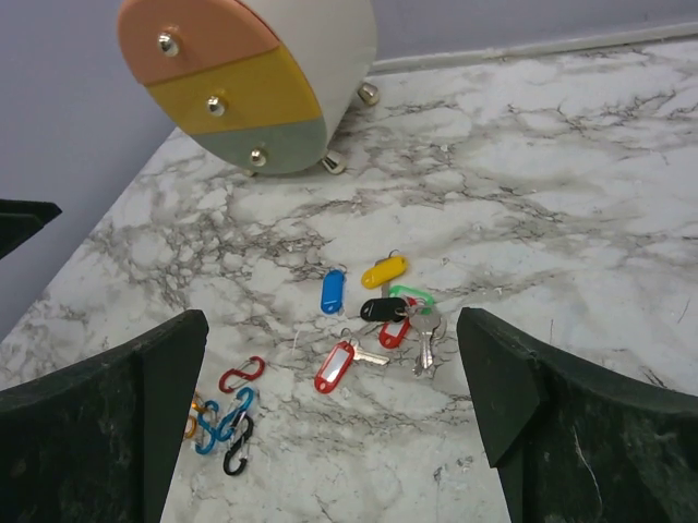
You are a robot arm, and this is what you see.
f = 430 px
Q: What's the distance to the red key at (336, 365) from the camera position? Report lengths in centimetres.
A: about 37.4 cm
Q: Say how far the surface at (552, 112) is from the yellow key at (384, 271). Report lengths in centimetres.
A: about 23.9 cm
Q: What's the depth of the surface at (552, 112) in this frame? Report lengths in centimetres.
A: about 43.3 cm
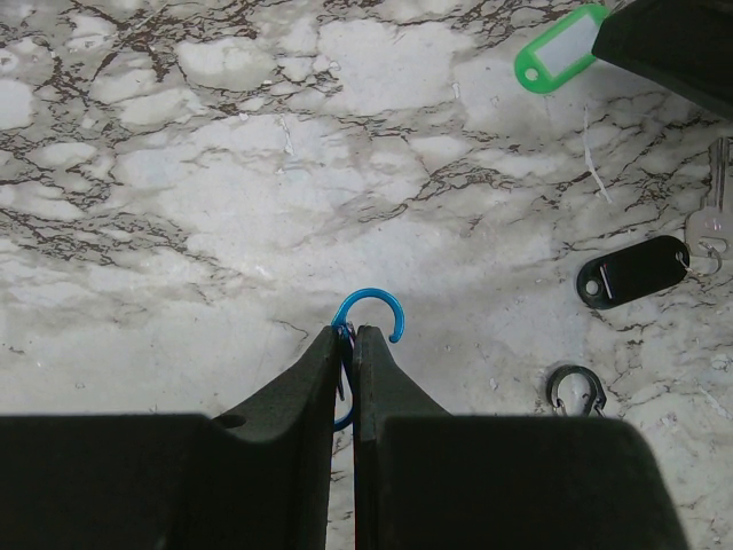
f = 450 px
Q: What's the distance to the surface at (361, 311) from the camera position? Report lengths in centimetres.
A: about 18.4 cm
Q: Say how far the surface at (687, 469) is from the surface at (497, 297). Report lengths in centimetres.
A: about 10.9 cm
Q: What's the depth of the surface at (497, 297) in this frame? Report lengths in centimetres.
A: about 18.7 cm
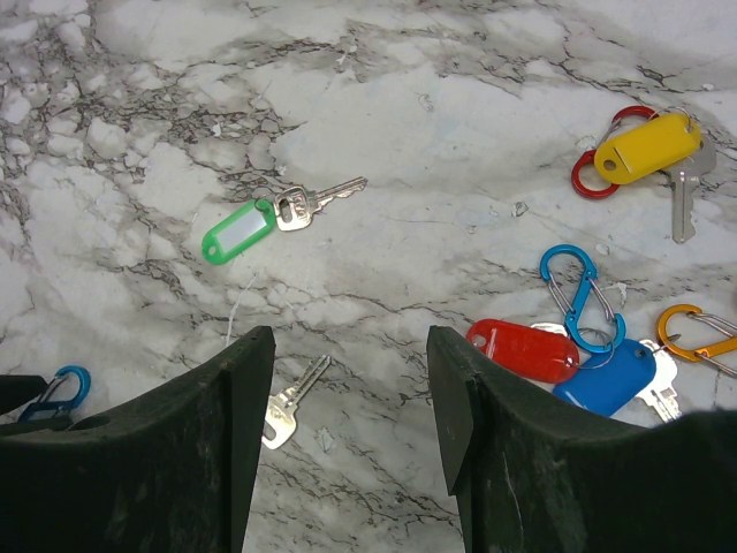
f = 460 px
Q: What's the distance to the surface at (620, 235) from the camera position? Report lengths in centimetres.
A: about 20.5 cm
Q: Say how far the keys at (524, 350) is from the surface at (620, 235). Report lengths in centimetres.
A: about 7.0 cm
Q: What's the depth of the keys at (524, 350) in this frame? Report lengths in centimetres.
A: about 19.7 cm
